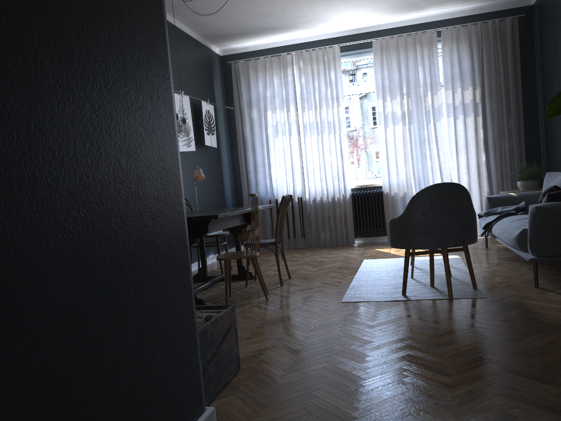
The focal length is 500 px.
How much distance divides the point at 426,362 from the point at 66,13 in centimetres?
200

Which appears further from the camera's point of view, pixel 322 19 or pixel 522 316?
pixel 322 19

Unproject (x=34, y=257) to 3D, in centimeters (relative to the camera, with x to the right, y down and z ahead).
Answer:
(-52, 10, 106)

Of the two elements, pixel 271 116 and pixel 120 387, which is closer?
pixel 120 387

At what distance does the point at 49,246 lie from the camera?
111cm

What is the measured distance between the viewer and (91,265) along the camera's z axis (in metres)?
1.25

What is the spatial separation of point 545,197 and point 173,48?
4.37 metres

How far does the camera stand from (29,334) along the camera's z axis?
103cm

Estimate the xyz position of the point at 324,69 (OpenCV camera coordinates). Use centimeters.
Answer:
(61, -196, 695)

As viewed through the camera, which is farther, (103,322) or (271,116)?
(271,116)

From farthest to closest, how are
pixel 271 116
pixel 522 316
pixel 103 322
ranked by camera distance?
pixel 271 116, pixel 522 316, pixel 103 322

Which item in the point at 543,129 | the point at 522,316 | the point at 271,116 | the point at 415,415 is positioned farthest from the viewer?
the point at 271,116

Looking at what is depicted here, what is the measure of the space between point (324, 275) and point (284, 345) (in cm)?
210

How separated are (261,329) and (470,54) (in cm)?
509

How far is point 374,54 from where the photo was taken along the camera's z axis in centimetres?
682

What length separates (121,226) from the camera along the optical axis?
1.39 meters

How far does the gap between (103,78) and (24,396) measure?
2.69 feet

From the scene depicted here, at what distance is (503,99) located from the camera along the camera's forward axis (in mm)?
6409

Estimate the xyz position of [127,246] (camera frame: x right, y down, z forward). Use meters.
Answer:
(-0.43, 0.10, 1.41)

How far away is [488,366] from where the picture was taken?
7.18ft

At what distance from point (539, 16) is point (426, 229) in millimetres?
4326

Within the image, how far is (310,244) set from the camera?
719cm

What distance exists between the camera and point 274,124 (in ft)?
23.6
